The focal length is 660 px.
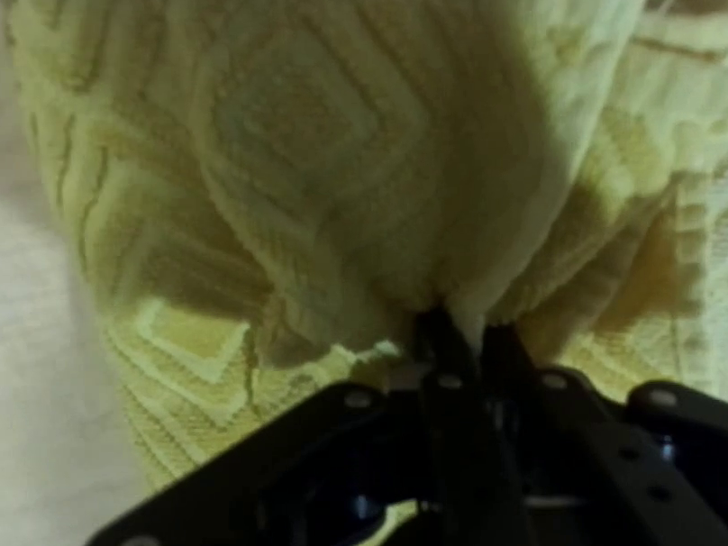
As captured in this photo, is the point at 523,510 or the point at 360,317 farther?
the point at 360,317

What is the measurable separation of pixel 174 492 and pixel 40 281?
126 millimetres

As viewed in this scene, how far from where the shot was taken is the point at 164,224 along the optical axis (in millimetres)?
158

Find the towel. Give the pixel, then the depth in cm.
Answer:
(308, 139), 15.0 cm

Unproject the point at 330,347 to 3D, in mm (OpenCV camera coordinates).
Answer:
(-8, 18, 156)

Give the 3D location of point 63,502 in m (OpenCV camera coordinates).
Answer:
(-0.103, 0.078, 0.221)

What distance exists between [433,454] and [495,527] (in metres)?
0.019

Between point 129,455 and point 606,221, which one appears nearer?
point 606,221

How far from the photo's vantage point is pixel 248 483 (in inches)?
3.79

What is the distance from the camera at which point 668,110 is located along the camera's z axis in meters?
0.152

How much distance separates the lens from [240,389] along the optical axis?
0.546ft

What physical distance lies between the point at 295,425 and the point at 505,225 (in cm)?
6.6

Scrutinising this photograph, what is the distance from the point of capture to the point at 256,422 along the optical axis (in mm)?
168

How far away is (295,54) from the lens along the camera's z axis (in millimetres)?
150

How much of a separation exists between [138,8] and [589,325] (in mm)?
126

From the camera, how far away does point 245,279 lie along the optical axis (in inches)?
6.29

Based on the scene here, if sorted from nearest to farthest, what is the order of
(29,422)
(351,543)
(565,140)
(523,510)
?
1. (523,510)
2. (351,543)
3. (565,140)
4. (29,422)

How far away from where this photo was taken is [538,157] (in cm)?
14.6
